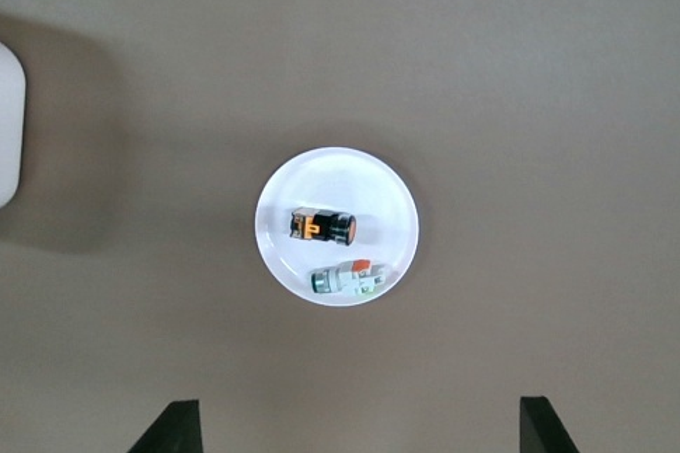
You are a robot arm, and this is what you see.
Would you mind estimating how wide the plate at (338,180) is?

18.4 cm.

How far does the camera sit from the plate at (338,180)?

61.2 cm.

